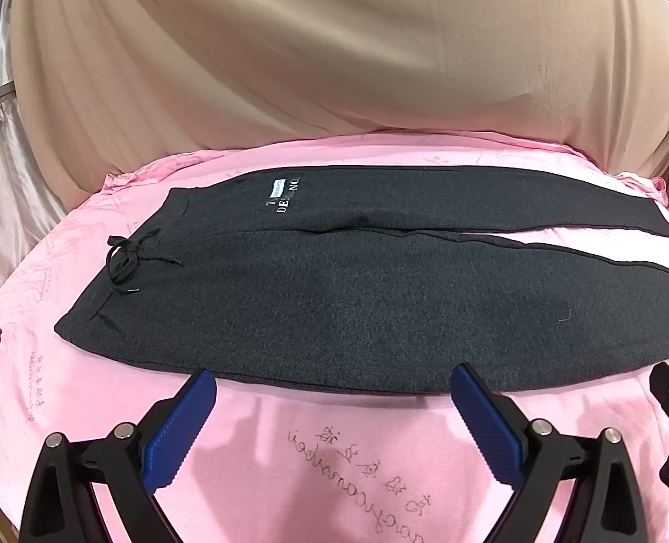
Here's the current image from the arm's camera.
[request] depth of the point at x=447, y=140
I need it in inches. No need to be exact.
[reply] About 18 in.
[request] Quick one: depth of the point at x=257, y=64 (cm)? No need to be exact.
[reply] About 35 cm.
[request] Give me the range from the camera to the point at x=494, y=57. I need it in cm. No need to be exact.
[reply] About 29 cm.
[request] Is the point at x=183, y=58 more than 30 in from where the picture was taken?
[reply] No.
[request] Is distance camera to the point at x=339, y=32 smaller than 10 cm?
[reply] No.
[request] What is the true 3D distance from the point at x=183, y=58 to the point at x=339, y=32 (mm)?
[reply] About 265 mm.
